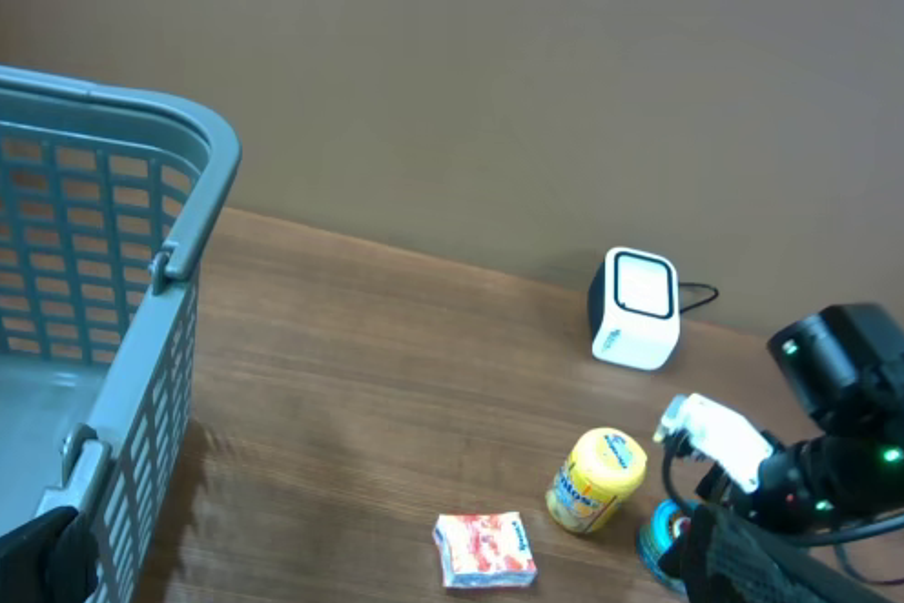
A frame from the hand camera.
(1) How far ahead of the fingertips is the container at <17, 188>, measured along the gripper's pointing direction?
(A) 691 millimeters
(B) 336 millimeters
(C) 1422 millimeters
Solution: B
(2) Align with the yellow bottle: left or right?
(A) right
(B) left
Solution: A
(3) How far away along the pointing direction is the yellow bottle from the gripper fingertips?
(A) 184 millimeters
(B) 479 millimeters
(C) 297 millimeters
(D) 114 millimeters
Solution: C
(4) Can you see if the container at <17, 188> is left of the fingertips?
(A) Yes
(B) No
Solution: A
